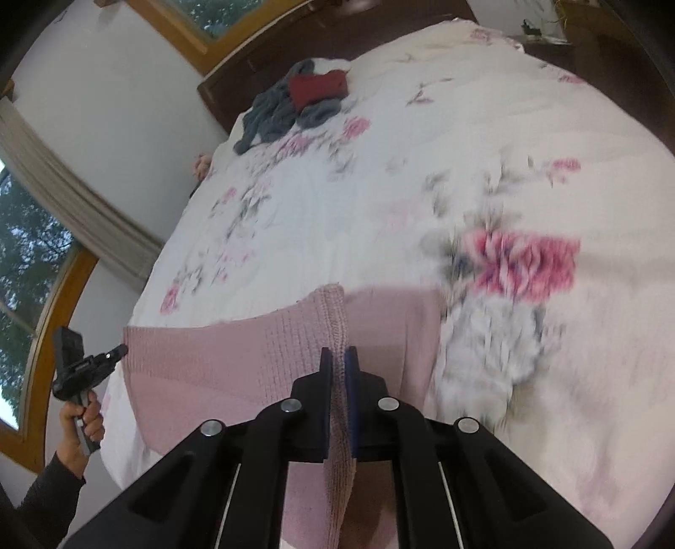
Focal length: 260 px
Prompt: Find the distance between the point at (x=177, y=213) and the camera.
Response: ~1618 millimeters

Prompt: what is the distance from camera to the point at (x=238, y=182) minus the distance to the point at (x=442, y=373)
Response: ~660 millimeters

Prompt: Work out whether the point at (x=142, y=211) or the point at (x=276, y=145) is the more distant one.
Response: The point at (x=142, y=211)

